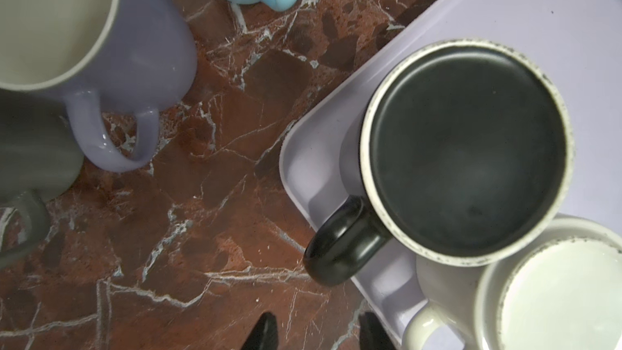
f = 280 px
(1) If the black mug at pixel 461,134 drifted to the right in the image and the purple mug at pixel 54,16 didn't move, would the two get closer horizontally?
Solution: no
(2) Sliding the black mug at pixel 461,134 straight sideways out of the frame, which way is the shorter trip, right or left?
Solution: right
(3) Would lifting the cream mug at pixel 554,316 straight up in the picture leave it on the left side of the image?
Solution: no
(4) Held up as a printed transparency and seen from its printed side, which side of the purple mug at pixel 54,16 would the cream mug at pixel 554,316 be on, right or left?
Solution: right
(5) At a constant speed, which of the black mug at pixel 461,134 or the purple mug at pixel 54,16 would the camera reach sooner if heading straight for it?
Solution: the black mug
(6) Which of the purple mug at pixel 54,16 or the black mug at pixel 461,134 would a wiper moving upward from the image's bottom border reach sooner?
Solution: the black mug
